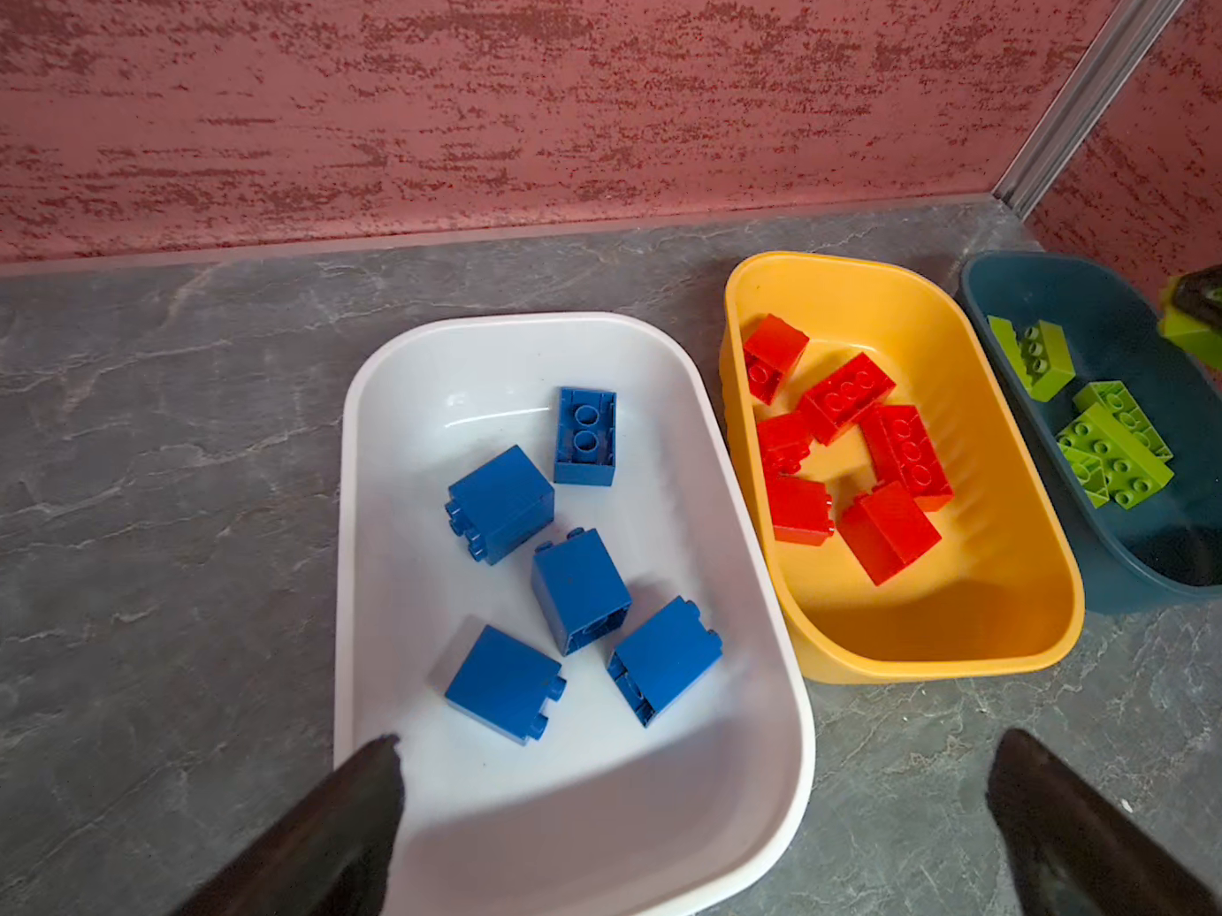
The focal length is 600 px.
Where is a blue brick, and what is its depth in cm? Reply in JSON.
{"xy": [671, 649], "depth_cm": 26.3}
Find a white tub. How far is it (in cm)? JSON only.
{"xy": [565, 841], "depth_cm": 24.5}
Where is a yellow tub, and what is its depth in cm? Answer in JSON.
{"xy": [978, 613], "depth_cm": 33.6}
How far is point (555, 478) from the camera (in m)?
0.320
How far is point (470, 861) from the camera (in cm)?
23.4
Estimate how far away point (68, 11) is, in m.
0.278
